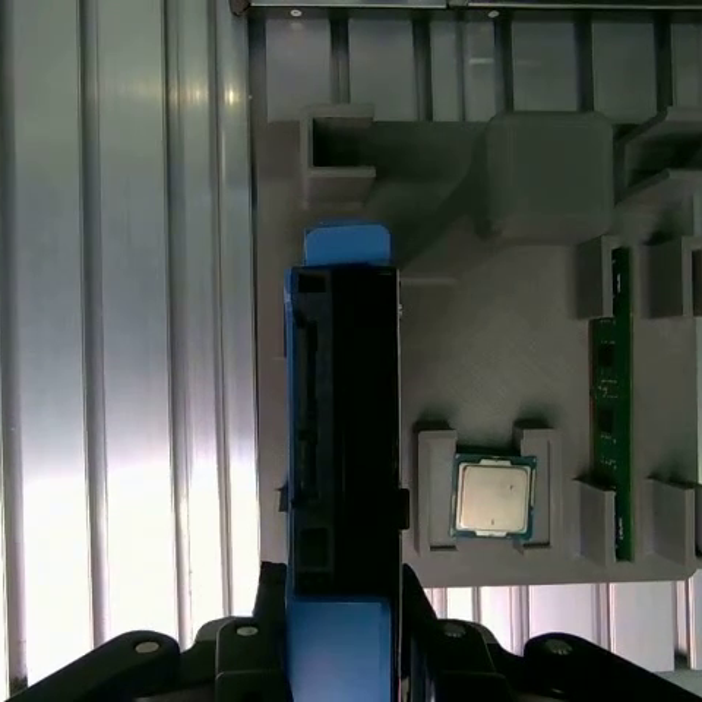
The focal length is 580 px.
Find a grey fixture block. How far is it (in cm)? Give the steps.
Position in the image: (334, 179)
Edge pixels: (336, 106), (338, 204)
Size in the image = sqrt((338 - 336)^2 + (204 - 106)^2) = 98 px
Real size: about 4.1 cm
Depth = focal length * real size / size in the image = 580 * 4.1 / 98 = 24.3 cm
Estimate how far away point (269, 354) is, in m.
0.27
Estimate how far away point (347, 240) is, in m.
0.12
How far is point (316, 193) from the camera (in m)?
0.25
